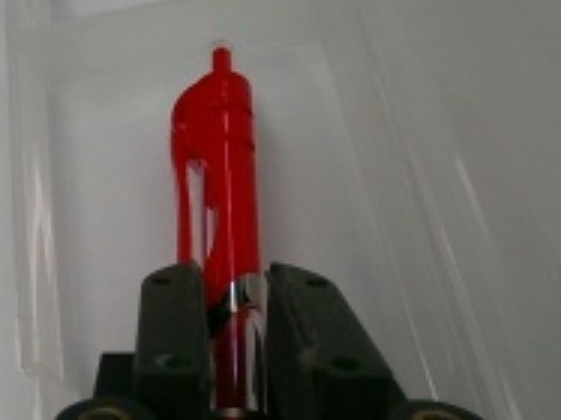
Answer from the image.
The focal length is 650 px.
### please estimate depth for the spot at (43, 385)
No need to be exact. Say it as you would aloud.
twelve centimetres

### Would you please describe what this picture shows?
A red pen with a silver band lies in a clear plastic container, with two dark gripper fingers on either side of its lower part.

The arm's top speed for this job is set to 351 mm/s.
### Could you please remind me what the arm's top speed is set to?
The arm's top speed is set to 351 mm/s.

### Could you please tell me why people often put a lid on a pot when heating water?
A lid keeps heat and steam in, so the water heats up faster.

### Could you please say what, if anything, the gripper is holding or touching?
The gripper's fingers are closed around the lower part of a red pen.

### Given the spot at (88, 259) and the spot at (226, 367), return the one closer to the camera.
the spot at (226, 367)

### Which lies at the greater depth: the slim red plastic click pen at pixel (220, 232) or the spot at (553, 124)?
the spot at (553, 124)

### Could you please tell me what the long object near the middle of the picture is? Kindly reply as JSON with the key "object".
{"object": "red pen"}

